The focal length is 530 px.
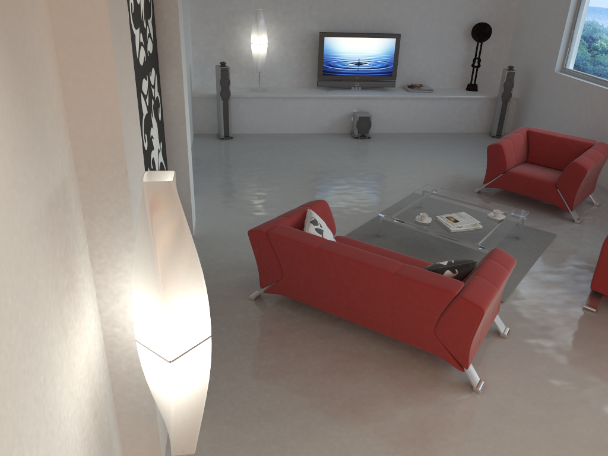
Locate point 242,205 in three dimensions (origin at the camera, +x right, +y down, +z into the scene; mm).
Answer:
(-709, -257, 6078)

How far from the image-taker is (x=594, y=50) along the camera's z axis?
288 inches

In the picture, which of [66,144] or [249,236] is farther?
[249,236]

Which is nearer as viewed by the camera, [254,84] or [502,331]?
[502,331]

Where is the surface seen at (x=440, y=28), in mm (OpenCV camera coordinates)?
(2335, -3398, 8982)

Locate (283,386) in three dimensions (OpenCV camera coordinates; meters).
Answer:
(-0.13, 1.05, 3.47)

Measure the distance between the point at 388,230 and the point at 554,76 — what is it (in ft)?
14.6

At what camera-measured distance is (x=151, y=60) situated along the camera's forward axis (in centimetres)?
416

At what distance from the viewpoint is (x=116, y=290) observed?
2356 millimetres

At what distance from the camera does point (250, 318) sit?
4.13m

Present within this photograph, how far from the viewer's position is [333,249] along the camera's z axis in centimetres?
365

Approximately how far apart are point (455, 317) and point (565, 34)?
6.36 metres

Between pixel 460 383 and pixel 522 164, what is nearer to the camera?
pixel 460 383

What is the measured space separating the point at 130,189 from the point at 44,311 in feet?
2.12

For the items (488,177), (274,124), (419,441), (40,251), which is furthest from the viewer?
(274,124)

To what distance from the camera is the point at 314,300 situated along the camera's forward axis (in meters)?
3.96

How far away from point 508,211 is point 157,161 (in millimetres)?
3531

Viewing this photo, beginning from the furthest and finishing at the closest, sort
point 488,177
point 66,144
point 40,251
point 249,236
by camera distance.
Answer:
point 488,177
point 249,236
point 66,144
point 40,251

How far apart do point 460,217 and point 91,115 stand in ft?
13.1

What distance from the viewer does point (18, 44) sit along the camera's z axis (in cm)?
157

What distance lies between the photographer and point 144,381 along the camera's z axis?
260 cm

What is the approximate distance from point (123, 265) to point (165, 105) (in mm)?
2801

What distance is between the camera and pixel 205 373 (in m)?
2.30
